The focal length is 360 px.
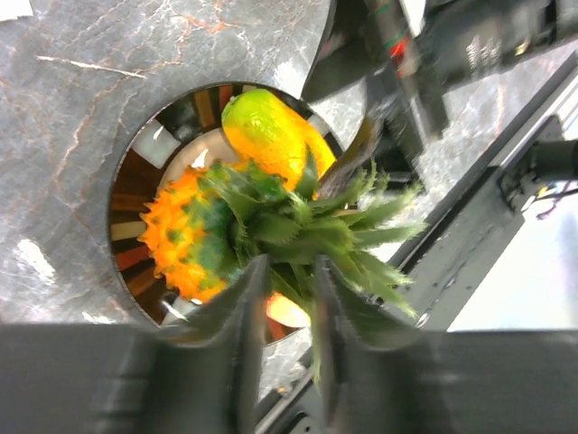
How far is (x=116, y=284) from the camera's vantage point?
0.270 m

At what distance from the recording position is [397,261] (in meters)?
0.432

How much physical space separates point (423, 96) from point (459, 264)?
13.95 inches

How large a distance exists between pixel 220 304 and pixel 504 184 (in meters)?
0.545

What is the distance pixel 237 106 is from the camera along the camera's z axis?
0.259m

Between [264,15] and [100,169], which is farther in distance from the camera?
[264,15]

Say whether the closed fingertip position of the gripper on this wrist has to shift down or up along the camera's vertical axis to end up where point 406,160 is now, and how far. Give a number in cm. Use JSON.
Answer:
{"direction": "up", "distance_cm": 5.1}

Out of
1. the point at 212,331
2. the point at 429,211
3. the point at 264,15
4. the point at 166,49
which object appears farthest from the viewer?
the point at 429,211

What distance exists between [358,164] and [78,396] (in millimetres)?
192

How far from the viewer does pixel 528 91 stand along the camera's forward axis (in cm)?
55.2

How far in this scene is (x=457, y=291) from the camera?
0.482 meters

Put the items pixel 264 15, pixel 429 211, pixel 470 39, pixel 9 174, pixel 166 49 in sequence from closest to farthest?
1. pixel 470 39
2. pixel 9 174
3. pixel 166 49
4. pixel 264 15
5. pixel 429 211

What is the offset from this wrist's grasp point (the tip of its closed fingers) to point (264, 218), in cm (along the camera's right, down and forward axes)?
(-1.3, -1.9, 2.7)

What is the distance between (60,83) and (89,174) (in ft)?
0.212

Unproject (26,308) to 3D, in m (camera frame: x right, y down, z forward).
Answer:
(-0.185, 0.063, 0.242)

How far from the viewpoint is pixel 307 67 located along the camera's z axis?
0.344m

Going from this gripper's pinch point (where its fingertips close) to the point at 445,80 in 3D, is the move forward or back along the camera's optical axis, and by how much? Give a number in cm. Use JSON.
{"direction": "forward", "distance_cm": 4.6}

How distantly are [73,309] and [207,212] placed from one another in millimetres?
150

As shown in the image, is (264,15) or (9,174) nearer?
(9,174)

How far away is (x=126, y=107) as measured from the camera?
0.266 metres

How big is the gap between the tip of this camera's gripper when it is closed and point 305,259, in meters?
0.013

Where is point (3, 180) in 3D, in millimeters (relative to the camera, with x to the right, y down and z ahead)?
(-192, -25, 231)

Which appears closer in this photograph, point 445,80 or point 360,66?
point 445,80

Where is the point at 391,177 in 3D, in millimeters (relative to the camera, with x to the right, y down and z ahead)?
(62, -26, 225)

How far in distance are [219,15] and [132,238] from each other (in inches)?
7.77

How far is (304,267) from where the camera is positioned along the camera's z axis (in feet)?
0.534

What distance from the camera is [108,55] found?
25.7 centimetres
